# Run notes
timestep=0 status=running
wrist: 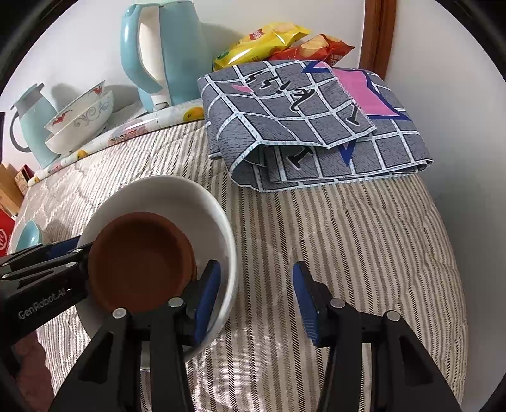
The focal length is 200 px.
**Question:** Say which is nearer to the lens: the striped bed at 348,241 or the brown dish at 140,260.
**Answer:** The brown dish.

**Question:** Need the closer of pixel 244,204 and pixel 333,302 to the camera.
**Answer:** Pixel 333,302.

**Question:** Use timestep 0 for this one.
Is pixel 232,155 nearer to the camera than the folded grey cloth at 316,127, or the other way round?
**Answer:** Pixel 232,155.

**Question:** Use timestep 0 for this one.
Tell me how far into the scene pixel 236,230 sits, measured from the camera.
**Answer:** About 16.4 centimeters.

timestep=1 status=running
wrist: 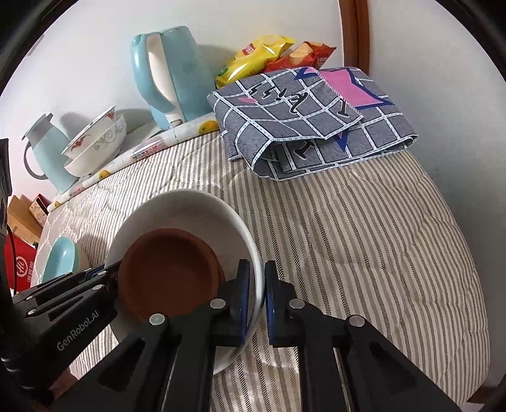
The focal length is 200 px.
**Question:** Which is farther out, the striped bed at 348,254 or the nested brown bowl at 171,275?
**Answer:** The striped bed.

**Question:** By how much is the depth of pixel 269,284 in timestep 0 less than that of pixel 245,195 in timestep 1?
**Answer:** 7.9 centimeters.

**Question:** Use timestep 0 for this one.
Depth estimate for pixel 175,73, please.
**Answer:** About 21.9 centimeters.

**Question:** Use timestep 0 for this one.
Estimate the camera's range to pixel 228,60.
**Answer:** About 24.9 centimeters.

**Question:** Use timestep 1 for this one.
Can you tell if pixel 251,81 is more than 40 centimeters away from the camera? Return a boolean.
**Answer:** False

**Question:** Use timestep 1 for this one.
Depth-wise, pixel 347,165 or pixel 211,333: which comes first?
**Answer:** Pixel 211,333.

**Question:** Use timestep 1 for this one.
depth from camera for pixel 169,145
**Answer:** About 29.7 centimeters.

